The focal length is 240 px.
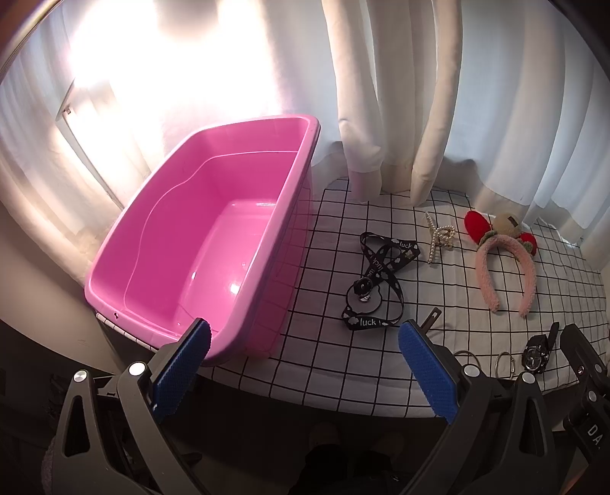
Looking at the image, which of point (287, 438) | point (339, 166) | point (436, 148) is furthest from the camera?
point (287, 438)

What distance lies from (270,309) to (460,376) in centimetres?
22.3

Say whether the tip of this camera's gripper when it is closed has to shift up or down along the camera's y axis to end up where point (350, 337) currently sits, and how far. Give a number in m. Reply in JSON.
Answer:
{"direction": "down", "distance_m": 0.085}

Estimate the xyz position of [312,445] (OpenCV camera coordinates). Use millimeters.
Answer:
(27, 768, 708)

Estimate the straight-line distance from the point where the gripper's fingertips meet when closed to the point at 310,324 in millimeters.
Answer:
217

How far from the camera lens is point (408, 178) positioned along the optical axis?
0.430 meters

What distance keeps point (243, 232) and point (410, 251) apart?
310mm

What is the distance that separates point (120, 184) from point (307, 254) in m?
0.517

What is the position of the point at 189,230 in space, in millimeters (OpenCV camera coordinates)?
(-217, -44, 399)

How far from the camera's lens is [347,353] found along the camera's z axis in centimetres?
30.3

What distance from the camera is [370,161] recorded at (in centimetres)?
38.9

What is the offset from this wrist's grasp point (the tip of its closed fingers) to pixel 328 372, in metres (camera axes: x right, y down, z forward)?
(0.032, 0.127, 0.161)

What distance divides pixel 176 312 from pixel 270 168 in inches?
12.43

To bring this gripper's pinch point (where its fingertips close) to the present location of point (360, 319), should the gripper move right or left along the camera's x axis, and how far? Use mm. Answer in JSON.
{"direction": "right", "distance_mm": 75}

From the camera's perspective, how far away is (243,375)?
298 mm

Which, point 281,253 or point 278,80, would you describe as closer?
point 281,253

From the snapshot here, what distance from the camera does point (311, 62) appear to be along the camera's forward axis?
27.1 cm

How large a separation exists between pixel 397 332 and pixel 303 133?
33.2 centimetres

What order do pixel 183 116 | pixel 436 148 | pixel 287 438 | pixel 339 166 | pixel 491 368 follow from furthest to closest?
pixel 287 438 → pixel 339 166 → pixel 183 116 → pixel 436 148 → pixel 491 368

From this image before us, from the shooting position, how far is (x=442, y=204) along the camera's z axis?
1.403 feet

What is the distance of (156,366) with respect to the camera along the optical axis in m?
0.067

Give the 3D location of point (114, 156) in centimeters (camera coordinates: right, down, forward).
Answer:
(-49.2, -25.1, 41.5)

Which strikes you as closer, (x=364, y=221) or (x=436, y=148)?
(x=436, y=148)

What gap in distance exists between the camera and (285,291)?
0.315 meters

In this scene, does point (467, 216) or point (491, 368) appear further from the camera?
point (467, 216)

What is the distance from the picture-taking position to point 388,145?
1.242 feet

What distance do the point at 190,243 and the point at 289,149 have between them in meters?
0.249
